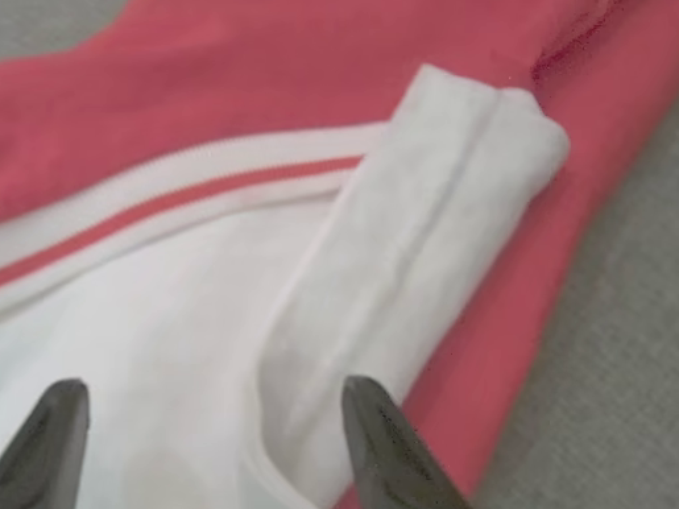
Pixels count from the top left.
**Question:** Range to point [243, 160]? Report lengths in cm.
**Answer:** 14.9 centimeters

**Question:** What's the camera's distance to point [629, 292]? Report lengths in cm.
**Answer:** 16.8 centimeters

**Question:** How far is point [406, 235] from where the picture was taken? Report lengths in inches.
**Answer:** 5.3 inches

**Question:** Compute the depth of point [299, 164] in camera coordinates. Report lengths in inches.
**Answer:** 6.0 inches

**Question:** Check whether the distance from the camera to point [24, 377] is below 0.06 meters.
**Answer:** no

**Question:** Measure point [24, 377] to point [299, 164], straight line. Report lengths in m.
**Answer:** 0.077 meters

